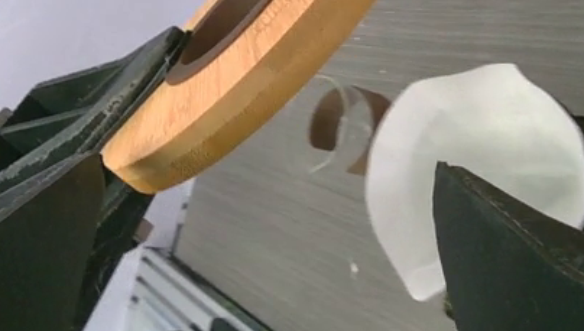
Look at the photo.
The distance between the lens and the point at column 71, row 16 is 0.76 m.
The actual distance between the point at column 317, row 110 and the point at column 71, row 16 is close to 0.41 m.
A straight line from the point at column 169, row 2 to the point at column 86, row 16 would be 0.12 m long.
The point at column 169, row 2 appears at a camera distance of 0.83 m.
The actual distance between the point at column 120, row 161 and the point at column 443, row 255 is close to 0.09 m.
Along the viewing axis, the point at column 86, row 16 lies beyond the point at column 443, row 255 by 0.62 m.
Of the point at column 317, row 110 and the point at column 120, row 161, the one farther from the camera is the point at column 317, row 110.
